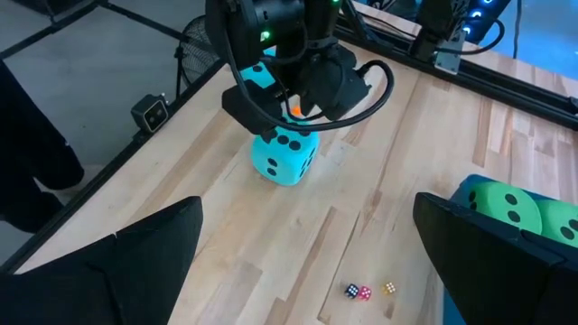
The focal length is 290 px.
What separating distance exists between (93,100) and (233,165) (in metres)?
1.548

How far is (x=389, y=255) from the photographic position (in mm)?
426

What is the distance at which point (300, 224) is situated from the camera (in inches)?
17.30

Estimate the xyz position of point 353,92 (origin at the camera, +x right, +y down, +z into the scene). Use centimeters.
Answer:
(7.0, -7.2, 31.1)

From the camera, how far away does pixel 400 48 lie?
27.07 inches

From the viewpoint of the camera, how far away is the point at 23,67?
170.7cm

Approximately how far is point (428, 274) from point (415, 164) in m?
0.189

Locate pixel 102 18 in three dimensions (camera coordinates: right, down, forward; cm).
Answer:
(-128.8, -99.0, 202.7)

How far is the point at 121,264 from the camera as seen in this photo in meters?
0.062

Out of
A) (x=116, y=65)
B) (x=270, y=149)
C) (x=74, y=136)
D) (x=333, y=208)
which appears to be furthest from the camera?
(x=116, y=65)

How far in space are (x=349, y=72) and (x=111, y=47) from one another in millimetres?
2066

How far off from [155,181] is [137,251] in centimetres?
42.1

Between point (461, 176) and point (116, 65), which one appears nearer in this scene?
point (461, 176)

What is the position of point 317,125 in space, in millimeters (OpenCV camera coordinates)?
(32, -38, 316)

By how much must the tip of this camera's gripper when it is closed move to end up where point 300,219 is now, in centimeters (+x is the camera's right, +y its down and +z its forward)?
(0.9, 7.1, 33.4)

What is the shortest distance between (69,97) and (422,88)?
1810 mm

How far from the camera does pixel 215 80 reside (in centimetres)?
58.5

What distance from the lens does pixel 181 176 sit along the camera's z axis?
0.462 m

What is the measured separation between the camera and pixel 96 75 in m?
1.729

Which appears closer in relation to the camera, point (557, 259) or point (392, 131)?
point (557, 259)

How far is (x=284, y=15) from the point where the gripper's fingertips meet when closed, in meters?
0.190

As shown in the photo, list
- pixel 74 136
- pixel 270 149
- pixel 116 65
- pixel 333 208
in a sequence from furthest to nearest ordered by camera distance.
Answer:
pixel 116 65, pixel 74 136, pixel 333 208, pixel 270 149

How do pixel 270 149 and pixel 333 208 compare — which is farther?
pixel 333 208

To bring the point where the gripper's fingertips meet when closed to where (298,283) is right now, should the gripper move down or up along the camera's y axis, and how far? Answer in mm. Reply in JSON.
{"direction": "down", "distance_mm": 146}

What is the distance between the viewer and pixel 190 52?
54.98 inches

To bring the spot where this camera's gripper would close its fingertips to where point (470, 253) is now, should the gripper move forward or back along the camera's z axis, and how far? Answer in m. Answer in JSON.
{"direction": "back", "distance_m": 0.030}

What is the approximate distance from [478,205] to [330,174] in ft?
0.704
